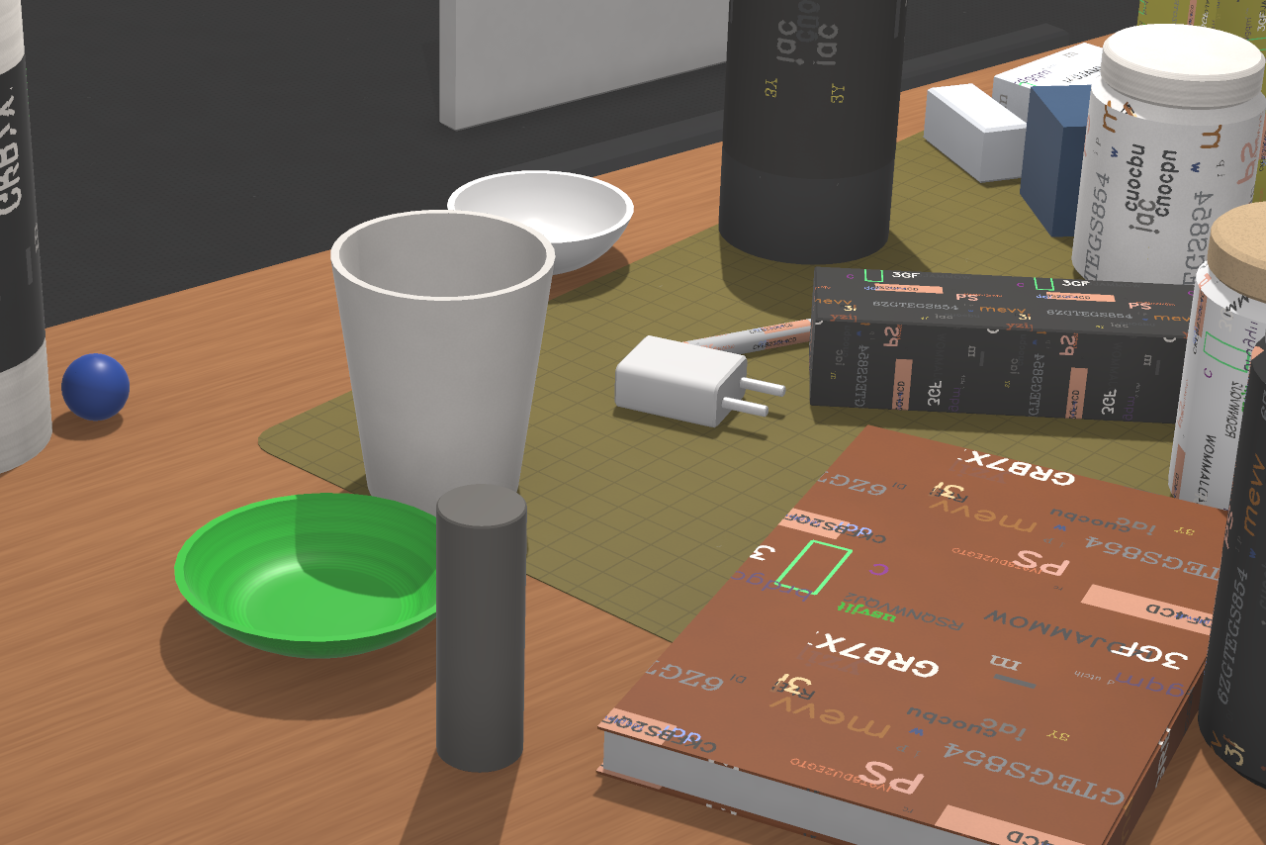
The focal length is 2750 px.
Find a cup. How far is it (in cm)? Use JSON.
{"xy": [441, 351], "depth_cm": 94.1}
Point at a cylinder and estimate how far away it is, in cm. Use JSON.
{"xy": [481, 626], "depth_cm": 81.9}
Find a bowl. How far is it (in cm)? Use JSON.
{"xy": [314, 574], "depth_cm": 93.9}
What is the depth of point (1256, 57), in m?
1.14
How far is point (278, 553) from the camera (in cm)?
94.3
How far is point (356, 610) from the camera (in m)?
0.92
